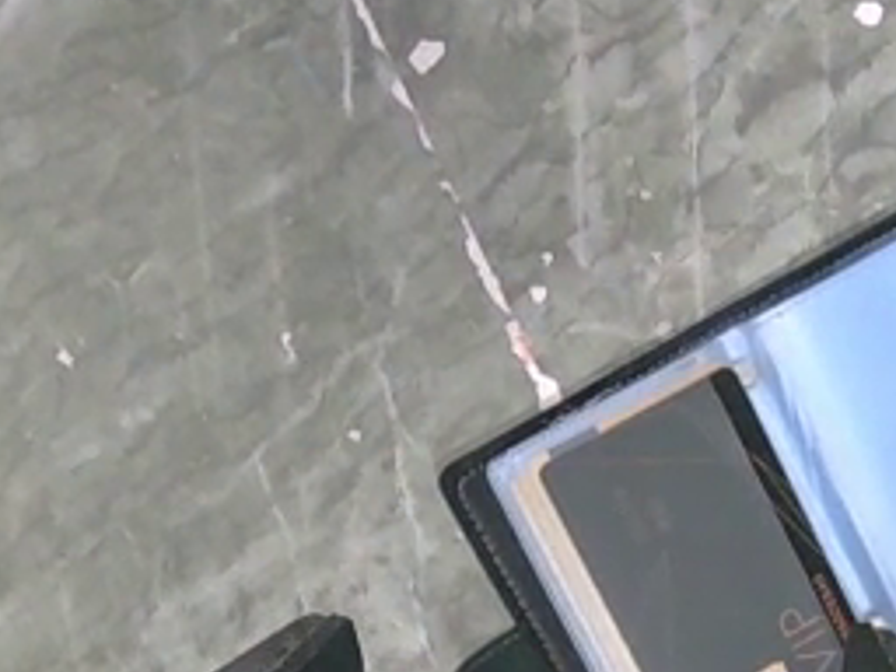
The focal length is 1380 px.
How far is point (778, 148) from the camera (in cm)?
34.0
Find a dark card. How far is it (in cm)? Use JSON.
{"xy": [722, 600], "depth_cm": 33.0}
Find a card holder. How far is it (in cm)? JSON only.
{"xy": [873, 442], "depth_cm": 33.9}
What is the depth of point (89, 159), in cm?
29.7
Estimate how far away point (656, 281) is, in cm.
33.3
